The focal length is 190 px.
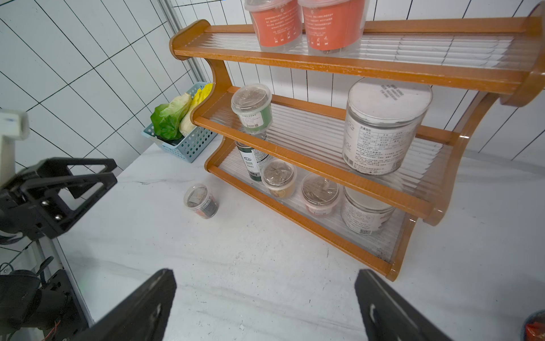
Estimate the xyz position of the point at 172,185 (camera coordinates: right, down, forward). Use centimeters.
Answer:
(-28.5, 4.2, 59.1)

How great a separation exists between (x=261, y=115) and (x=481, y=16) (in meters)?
0.382

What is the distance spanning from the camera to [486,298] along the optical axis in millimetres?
289

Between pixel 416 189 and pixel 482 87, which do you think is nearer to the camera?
pixel 482 87

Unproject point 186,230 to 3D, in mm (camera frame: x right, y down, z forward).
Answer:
(-200, 142, 483)

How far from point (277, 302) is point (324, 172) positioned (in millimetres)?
239

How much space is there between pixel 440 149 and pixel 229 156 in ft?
1.629

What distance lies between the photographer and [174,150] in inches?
23.31

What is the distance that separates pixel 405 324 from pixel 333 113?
1.135 ft

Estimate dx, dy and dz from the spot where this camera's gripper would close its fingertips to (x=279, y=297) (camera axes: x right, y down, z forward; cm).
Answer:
(2.7, 16.9, 25.7)

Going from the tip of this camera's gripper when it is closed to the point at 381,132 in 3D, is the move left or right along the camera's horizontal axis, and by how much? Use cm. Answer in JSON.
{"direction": "right", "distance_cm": 13.2}

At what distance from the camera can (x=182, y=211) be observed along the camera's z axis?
1.710 feet

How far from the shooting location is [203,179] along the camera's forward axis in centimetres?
57.5

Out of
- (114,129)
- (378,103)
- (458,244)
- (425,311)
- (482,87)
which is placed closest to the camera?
(482,87)

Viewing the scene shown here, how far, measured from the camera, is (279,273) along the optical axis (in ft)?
1.234

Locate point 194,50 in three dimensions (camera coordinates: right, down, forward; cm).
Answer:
(-12.6, -20.1, 34.3)

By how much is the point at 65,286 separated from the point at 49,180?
0.391 meters

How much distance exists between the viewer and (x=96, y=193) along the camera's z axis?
24.3 cm

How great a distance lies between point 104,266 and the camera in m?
0.479

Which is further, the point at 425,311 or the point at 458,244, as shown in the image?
the point at 458,244

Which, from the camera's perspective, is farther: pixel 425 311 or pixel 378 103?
pixel 425 311

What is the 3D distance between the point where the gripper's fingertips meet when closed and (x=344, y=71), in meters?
0.207

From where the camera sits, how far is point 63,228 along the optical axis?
9.68 inches

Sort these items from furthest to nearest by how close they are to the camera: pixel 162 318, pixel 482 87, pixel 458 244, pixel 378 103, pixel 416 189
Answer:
pixel 458 244, pixel 416 189, pixel 378 103, pixel 482 87, pixel 162 318

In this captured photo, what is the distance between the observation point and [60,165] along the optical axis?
266 mm

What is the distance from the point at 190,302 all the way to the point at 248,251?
0.146 m

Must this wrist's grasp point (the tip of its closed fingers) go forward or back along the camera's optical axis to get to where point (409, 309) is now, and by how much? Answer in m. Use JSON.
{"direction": "back", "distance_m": 0.026}
